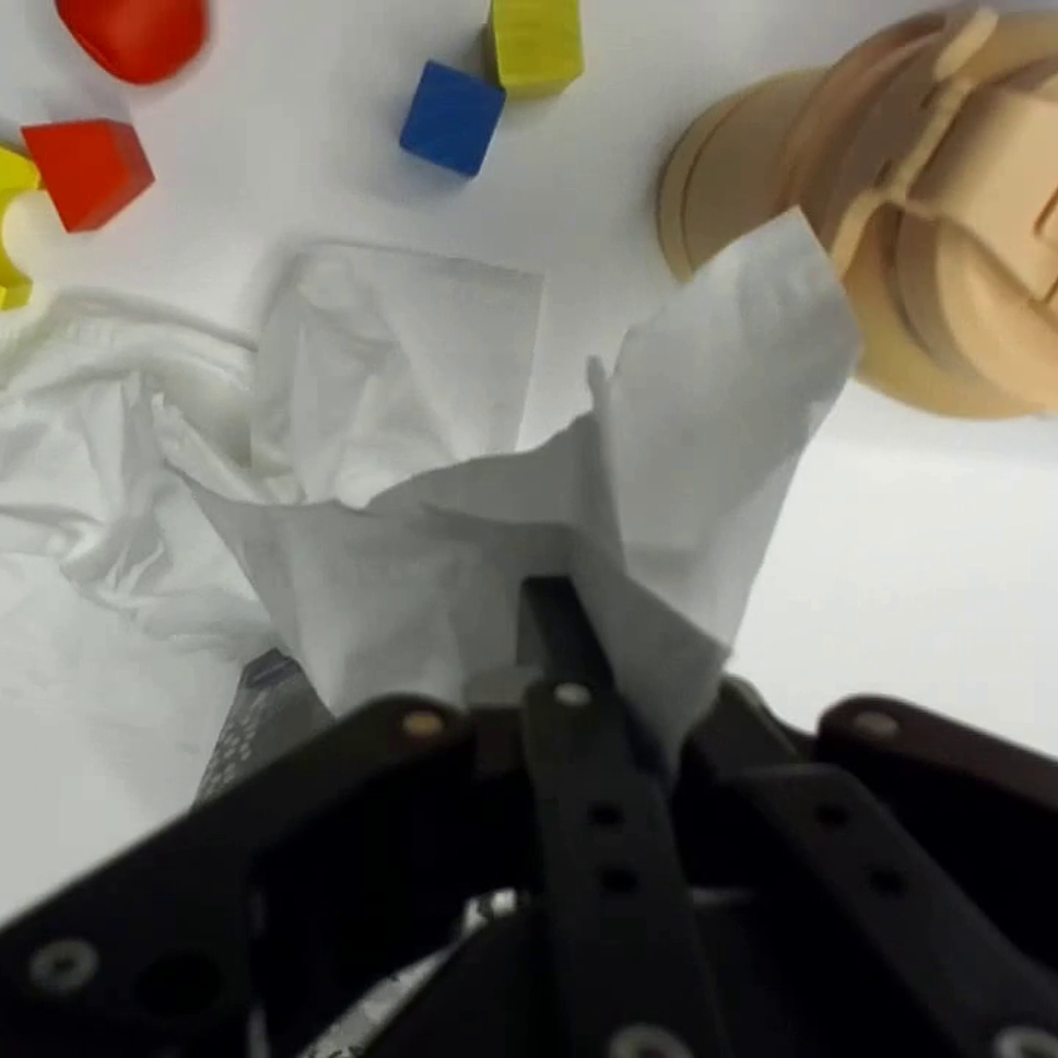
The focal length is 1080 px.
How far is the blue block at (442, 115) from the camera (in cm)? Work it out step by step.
Real size ≈ 3.0 cm
Edge pixels: (412, 104), (493, 135)
Size in pixels = √((493 - 412)² + (135 - 104)²) = 87 px
Distance from the camera = focal length · real size / size in pixels = 1080 · 3.0 / 87 = 37.2 cm
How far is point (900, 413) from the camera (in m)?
0.463
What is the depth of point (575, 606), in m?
0.156
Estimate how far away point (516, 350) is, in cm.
45.9
